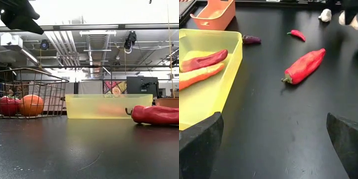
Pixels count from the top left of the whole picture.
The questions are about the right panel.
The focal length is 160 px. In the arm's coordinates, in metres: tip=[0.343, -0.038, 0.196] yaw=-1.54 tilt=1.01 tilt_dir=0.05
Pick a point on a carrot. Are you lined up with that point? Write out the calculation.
Carrot: pixel (193, 78)
Going straight down, the gripper lands at: (273, 176)
Offset right in the picture ≈ -0.179 m
Offset up in the picture ≈ 0.204 m
Picture right, in the arm's axes = (cos(yaw), sin(yaw)) = (cos(-1.54), sin(-1.54)) = (0.031, -1.000)
Picture up, in the arm's axes = (-sin(yaw), cos(yaw)) = (1.000, 0.031)
Move = offset right * picture right + offset up * picture up = -0.179 * (0.031, -1.000) + 0.204 * (1.000, 0.031) = (0.198, 0.185) m
Target = tip + move = (0.343, -0.038) + (0.198, 0.185) = (0.541, 0.147) m
Length of the move = sqrt(0.198^2 + 0.185^2) = 0.271 m
Lined up (within 0.02 m)? 0.271 >= 0.02, so no
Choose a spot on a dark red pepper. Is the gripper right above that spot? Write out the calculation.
Dark red pepper: pixel (200, 60)
Going straight down, the gripper lands at: (273, 176)
Offset right in the picture ≈ -0.168 m
Offset up in the picture ≈ 0.253 m
Picture right, in the arm's axes = (cos(yaw), sin(yaw)) = (cos(-1.54), sin(-1.54)) = (0.031, -1.000)
Picture up, in the arm's axes = (-sin(yaw), cos(yaw)) = (1.000, 0.031)
Move = offset right * picture right + offset up * picture up = -0.168 * (0.031, -1.000) + 0.253 * (1.000, 0.031) = (0.248, 0.176) m
Target = tip + move = (0.343, -0.038) + (0.248, 0.176) = (0.591, 0.138) m
Length of the move = sqrt(0.248^2 + 0.176^2) = 0.304 m
Lined up (within 0.02 m)? 0.304 >= 0.02, so no
